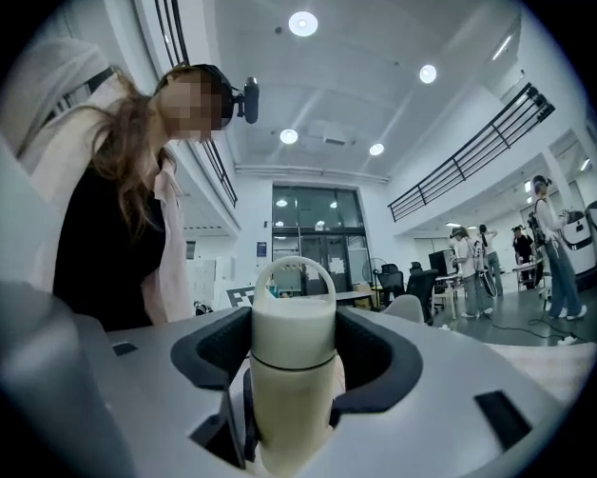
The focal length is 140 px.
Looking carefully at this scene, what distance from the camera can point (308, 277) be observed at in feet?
15.135

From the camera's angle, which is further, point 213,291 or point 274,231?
point 274,231

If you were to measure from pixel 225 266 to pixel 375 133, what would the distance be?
6.489 meters

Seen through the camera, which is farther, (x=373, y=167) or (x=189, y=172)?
(x=373, y=167)

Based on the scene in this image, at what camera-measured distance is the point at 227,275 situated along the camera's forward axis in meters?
3.786

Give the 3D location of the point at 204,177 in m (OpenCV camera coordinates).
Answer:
(-1.595, -1.051, 2.072)

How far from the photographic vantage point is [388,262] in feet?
16.012

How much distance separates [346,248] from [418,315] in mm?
4429

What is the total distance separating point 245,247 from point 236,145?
338.4 centimetres

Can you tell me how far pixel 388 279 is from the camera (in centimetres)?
232.1

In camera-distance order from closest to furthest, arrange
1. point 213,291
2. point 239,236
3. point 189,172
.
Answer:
point 189,172 → point 213,291 → point 239,236

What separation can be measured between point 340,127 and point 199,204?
468.4 centimetres

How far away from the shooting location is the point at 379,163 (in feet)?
16.787

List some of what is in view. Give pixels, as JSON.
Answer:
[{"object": "lid", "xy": [292, 328]}]

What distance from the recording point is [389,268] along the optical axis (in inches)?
92.58

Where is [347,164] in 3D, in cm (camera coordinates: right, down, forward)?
(201.5, -304.4, 533.0)

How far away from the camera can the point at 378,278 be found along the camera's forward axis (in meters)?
2.521

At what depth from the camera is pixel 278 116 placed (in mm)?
3539
